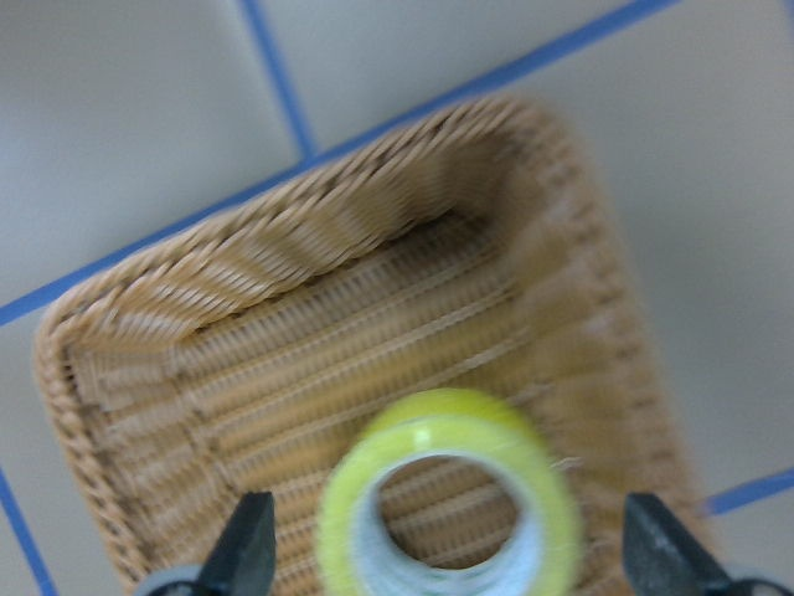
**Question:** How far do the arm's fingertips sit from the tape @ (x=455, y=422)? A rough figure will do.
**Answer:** 8 cm away.

